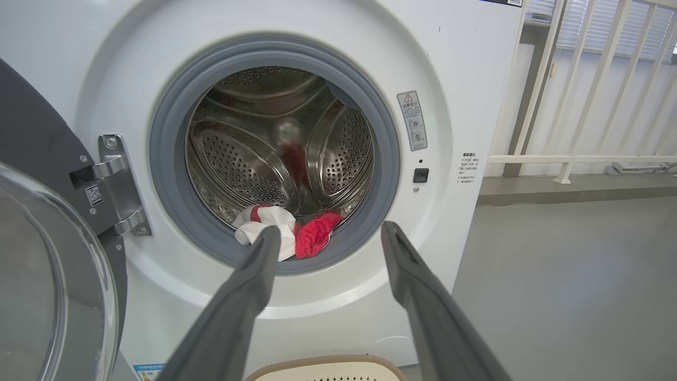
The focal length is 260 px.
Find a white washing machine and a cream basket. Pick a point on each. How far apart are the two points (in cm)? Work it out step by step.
White washing machine: pixel (476, 95), depth ≈ 32.0 cm
Cream basket: pixel (328, 368), depth ≈ 42.6 cm
Difference across the image ≈ 46.0 cm
Depth difference = 42.6 − 32.0 = 10.6 cm
Total distance = √(difference across the image² + depth difference²) = √(46.0² + 10.6²) = 47.2 cm
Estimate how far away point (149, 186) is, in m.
0.313
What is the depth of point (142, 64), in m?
0.260
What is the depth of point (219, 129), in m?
0.619
